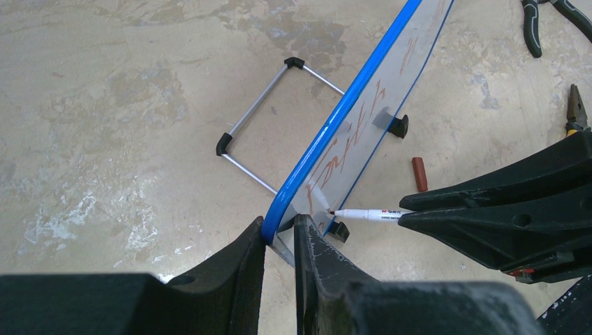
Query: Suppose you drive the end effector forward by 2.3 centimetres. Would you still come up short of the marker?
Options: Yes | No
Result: Yes
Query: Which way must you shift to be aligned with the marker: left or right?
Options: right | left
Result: right
